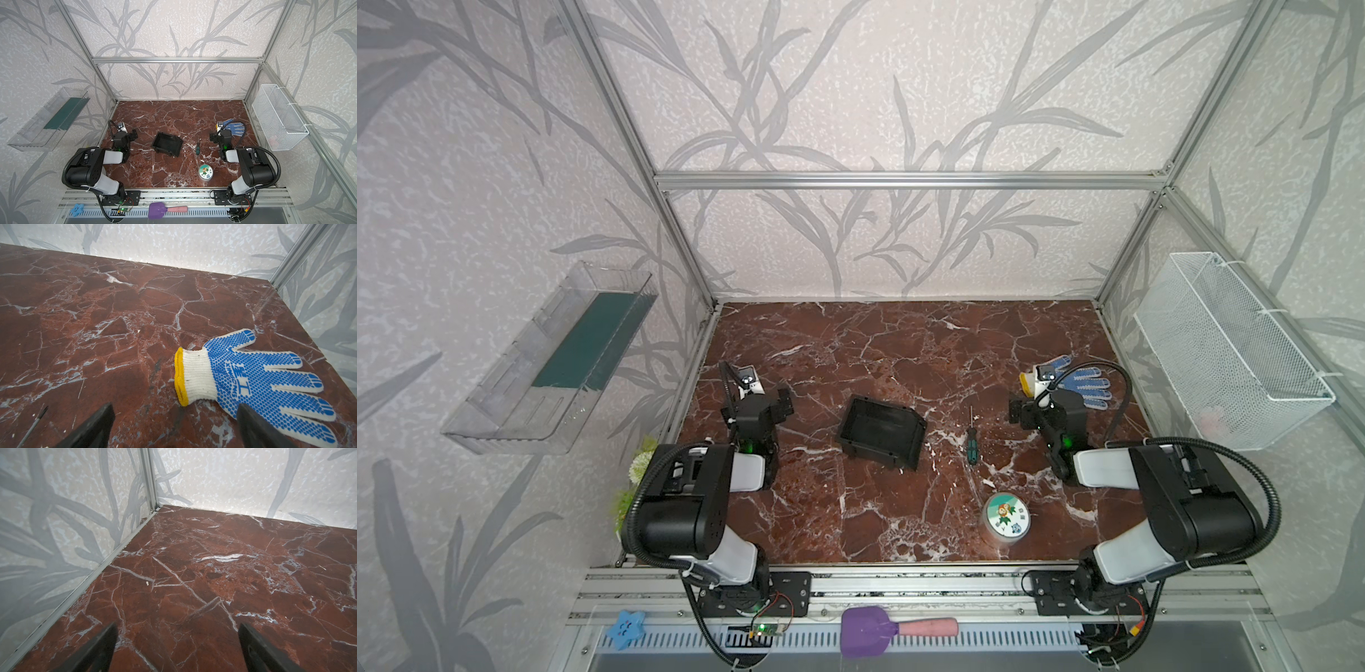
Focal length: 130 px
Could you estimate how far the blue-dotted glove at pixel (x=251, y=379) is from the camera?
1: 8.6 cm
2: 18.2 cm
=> 2
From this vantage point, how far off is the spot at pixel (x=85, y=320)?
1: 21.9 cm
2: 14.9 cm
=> 1
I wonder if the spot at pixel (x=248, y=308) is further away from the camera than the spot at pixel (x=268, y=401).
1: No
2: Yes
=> 2
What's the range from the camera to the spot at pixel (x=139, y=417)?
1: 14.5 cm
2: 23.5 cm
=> 1
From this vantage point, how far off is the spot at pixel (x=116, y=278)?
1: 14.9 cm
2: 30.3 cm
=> 2
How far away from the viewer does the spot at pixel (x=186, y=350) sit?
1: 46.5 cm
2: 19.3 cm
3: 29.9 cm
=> 2
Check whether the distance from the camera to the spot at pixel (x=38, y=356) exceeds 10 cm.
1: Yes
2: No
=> 1
